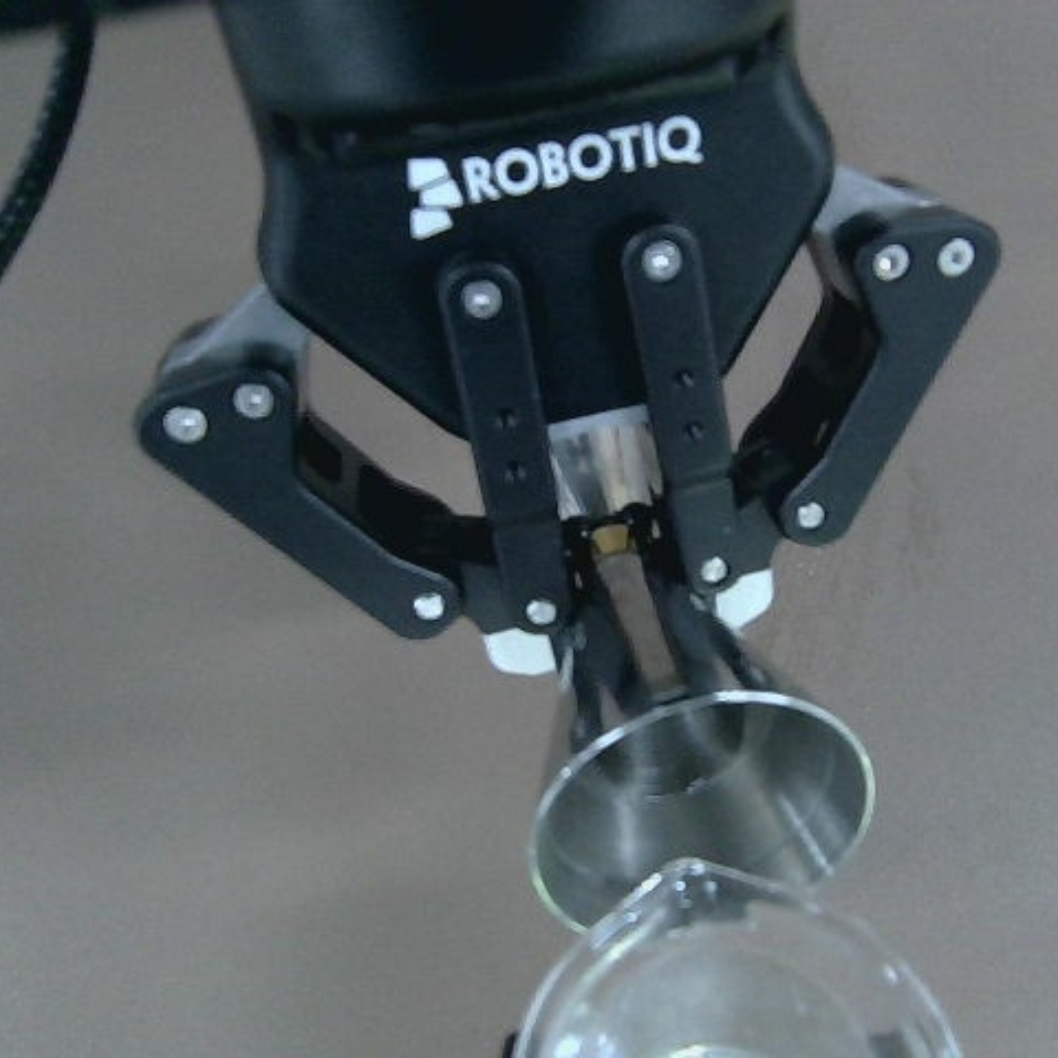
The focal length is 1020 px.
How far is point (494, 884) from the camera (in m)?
0.312
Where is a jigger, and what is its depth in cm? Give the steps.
Position in the image: (691, 750)
Opposite edges: (540, 896), (757, 656)
Span in pixels = √((757 − 540)² + (896 − 656)²) = 324 px
Physical span ≈ 5.5 cm
Depth = focal length × physical span / span in pixels = 1020 × 5.5 / 324 = 17.3 cm
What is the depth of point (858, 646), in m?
0.328
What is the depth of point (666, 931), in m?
0.139
